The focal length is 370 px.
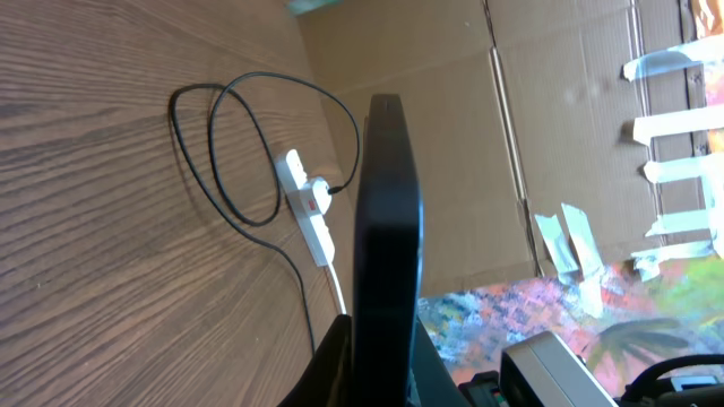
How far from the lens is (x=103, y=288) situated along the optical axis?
248 mm

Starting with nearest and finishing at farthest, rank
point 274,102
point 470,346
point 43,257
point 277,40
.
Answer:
1. point 43,257
2. point 274,102
3. point 277,40
4. point 470,346

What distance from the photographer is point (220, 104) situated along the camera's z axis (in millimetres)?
453

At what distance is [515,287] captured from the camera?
3.461 feet

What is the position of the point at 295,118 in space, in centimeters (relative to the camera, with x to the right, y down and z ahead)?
(-13.4, -17.3, 73.1)

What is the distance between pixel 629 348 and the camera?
1.062 meters

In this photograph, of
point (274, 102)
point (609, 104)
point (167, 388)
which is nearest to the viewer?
point (167, 388)

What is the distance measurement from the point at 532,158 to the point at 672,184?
1.186 ft

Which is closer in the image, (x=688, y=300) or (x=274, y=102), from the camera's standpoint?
(x=274, y=102)

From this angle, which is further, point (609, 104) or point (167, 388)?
point (609, 104)

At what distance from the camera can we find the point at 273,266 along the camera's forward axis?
19.59 inches

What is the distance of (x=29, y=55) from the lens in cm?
23.5

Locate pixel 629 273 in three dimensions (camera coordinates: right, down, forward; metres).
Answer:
(0.735, 0.188, 1.004)

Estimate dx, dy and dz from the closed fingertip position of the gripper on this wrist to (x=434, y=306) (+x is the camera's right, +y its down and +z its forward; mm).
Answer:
(216, 272, 1006)

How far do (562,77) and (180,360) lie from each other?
98.4 centimetres

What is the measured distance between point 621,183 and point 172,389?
3.523 ft

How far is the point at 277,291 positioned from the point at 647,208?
98.4cm

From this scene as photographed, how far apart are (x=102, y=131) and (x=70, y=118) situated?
0.079 feet

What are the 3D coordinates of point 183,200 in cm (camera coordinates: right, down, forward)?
(-17.0, -0.4, 34.8)

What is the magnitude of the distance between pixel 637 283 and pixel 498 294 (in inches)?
14.76

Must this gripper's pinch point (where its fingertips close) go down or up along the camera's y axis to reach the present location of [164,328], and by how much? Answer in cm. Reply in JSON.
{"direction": "down", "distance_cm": 6.5}

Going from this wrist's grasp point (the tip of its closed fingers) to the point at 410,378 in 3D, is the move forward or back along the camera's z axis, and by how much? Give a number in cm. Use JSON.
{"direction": "back", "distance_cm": 3.3}

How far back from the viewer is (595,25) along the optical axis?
2.835 ft

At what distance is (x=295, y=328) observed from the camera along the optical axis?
51.8 centimetres

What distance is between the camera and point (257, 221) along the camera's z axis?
48.1 cm

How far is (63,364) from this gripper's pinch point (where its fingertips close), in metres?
0.219

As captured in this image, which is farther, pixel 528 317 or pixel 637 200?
pixel 528 317
